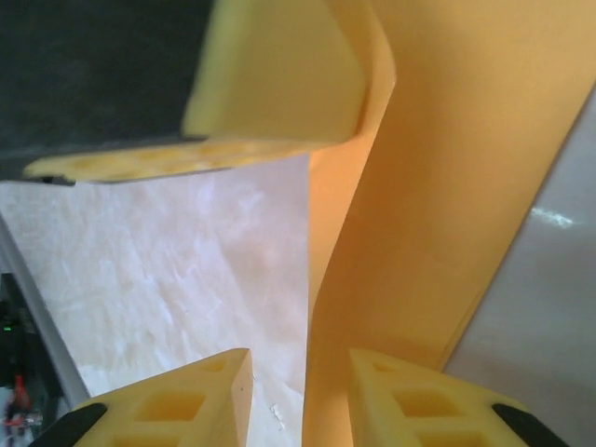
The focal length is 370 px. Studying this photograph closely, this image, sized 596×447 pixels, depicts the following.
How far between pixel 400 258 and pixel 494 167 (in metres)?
0.033

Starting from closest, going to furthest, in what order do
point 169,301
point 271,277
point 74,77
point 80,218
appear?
1. point 74,77
2. point 271,277
3. point 169,301
4. point 80,218

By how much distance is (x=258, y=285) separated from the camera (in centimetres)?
14.2

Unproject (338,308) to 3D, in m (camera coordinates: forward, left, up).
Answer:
(0.112, -0.012, -0.025)

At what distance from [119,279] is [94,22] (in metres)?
0.208

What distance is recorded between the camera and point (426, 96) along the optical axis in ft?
0.320

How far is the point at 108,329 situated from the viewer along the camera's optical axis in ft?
0.766

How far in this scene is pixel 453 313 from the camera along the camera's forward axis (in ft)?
0.305

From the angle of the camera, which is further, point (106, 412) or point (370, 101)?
point (370, 101)

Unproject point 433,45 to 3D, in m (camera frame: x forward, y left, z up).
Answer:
(0.096, -0.036, 0.048)

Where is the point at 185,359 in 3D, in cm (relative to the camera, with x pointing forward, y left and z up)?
(17.5, 5.4, -6.4)

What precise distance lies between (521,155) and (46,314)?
382 millimetres

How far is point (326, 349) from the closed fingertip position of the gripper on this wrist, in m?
0.022

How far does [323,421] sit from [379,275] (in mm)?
52

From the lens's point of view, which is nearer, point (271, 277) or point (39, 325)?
point (271, 277)

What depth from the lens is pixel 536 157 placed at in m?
0.081

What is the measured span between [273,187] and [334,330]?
0.056m

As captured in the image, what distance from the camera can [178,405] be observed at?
71 millimetres

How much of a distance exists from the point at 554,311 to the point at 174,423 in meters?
0.080

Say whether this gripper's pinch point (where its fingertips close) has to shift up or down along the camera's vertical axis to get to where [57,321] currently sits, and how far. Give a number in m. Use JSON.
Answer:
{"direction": "down", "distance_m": 0.044}

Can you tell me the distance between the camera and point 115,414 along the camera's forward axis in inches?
2.39

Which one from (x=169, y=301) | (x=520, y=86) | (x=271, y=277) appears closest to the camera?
(x=520, y=86)

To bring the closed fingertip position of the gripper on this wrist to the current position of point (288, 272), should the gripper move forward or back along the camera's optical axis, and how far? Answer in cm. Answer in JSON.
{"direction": "forward", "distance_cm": 3.8}

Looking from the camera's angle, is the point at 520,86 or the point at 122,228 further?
the point at 122,228

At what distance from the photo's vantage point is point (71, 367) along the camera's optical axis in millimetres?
286

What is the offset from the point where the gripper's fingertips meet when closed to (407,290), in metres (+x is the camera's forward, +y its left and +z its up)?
(0.007, -0.029, 0.018)

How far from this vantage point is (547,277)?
0.080 metres
